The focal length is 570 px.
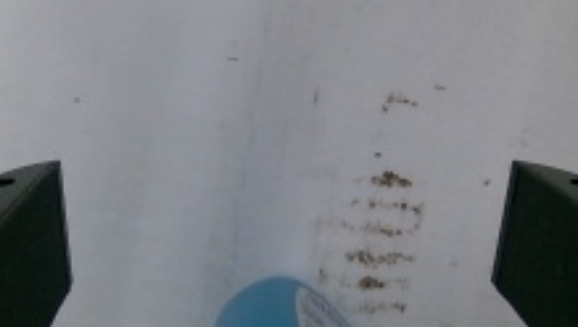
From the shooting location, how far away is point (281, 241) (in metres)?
0.247

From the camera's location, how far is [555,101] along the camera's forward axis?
247mm

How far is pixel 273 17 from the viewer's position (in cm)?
24.5

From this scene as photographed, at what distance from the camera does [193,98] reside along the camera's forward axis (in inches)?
9.65

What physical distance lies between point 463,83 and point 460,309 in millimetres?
96

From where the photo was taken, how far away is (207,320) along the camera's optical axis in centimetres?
24.8

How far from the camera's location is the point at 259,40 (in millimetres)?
245

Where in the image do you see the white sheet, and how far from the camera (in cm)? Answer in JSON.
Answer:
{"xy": [109, 35], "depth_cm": 24.4}

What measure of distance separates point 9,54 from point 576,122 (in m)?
0.243

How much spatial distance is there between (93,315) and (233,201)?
82 mm

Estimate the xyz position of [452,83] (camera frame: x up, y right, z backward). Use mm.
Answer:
(33, 67, -246)

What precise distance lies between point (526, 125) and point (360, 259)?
0.289 feet

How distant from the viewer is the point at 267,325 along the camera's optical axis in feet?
0.602

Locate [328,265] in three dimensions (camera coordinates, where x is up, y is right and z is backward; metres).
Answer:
(-0.044, 0.016, -0.248)

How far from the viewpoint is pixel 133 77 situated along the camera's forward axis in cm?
24.5
